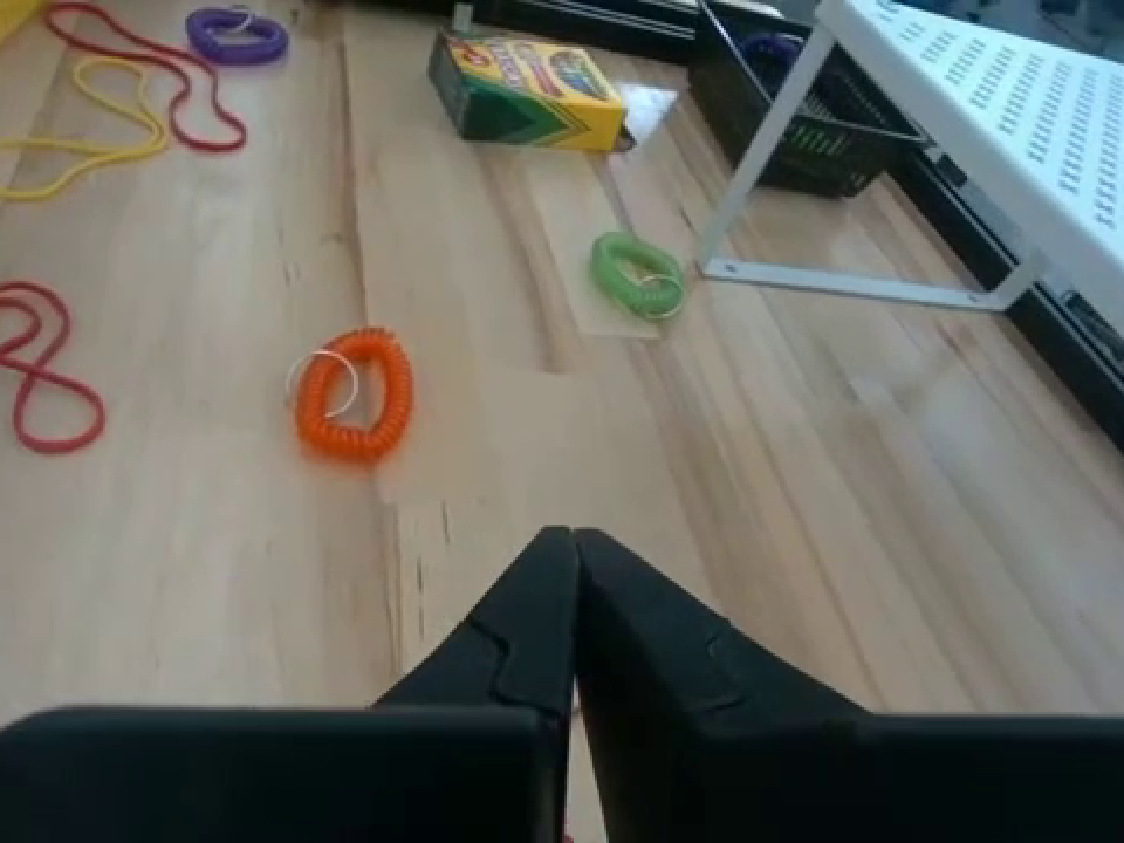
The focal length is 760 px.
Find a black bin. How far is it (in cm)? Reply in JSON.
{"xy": [848, 136], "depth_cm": 44.3}
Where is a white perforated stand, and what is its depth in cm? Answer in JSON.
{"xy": [1113, 155], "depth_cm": 25.3}
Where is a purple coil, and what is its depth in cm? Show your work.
Location: (249, 55)
Opposite edges: (188, 36), (286, 36)
Size in the image = 286 − 188 = 98 px
Physical size ≈ 5.2 cm
Depth = focal length × physical size ÷ size in the image = 760 × 5.2 ÷ 98 = 40.3 cm
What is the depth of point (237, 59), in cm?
40.1
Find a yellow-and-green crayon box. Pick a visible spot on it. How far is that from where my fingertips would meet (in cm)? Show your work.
Where the fingertips would meet: pixel (584, 554), depth ≈ 10.9 cm
Yellow-and-green crayon box: pixel (525, 90), depth ≈ 41.3 cm
Ahead = object depth − fingertip depth = 41.3 − 10.9 = 30.4 cm
Right of the fingertips ≈ -0.3 cm
Down from the fingertips ≈ -20.1 cm
Total distance = √(ahead² + right² + down²) = √(30.4² + (-0.3)² + (-20.1)²) = 36.4 cm
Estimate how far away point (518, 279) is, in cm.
34.7
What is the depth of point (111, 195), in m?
0.31
